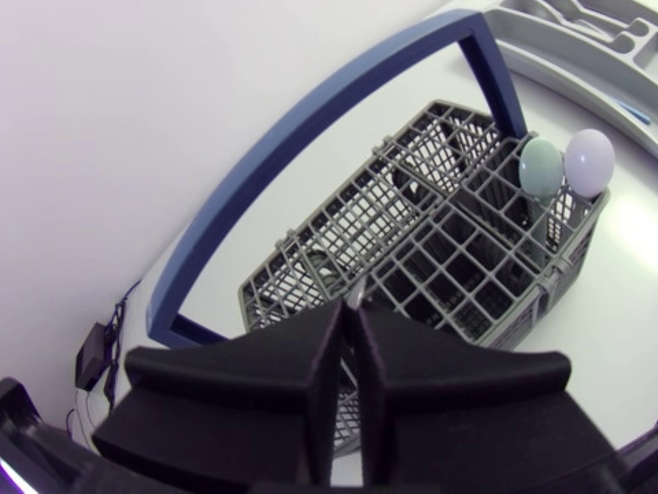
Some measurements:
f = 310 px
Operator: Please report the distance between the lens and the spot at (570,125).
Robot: The depth is 0.240 metres.
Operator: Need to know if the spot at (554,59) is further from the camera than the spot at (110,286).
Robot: No
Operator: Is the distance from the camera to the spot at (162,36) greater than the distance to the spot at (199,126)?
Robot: No
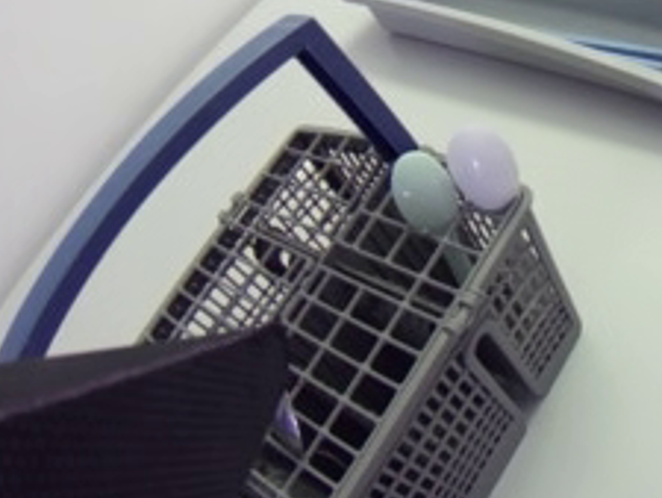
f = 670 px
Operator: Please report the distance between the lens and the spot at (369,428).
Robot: The depth is 0.243 metres.
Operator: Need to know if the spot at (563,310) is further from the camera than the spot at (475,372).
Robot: Yes
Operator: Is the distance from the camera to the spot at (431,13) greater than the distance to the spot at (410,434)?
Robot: Yes
